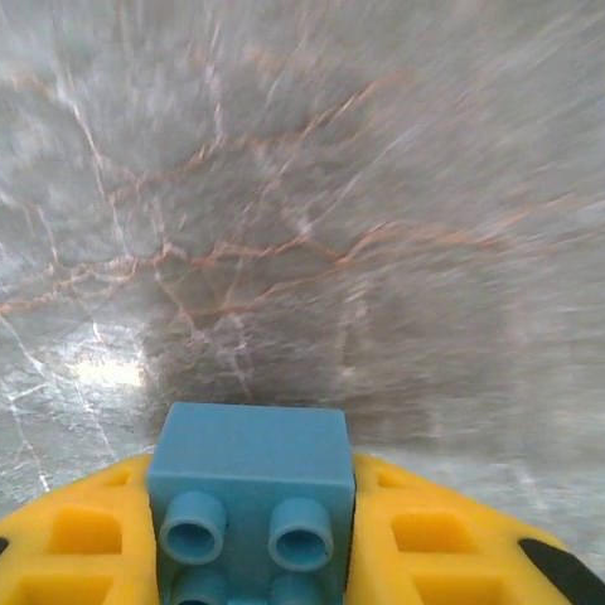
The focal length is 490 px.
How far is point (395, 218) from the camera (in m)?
0.091
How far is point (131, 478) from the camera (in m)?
0.082
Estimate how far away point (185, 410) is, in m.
0.088
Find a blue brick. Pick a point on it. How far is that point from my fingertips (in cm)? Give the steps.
Where the fingertips would meet: pixel (261, 483), depth ≈ 9.3 cm
Blue brick: pixel (250, 484), depth ≈ 7.3 cm
Forward = object depth − fingertip depth = 7.3 − 9.3 = -2.0 cm
Right of the fingertips ≈ -0.2 cm
Down from the fingertips ≈ -0.7 cm
Distance = √(forward² + right² + down²) = √((-2.0)² + (-0.2)² + (-0.7)²) = 2.1 cm
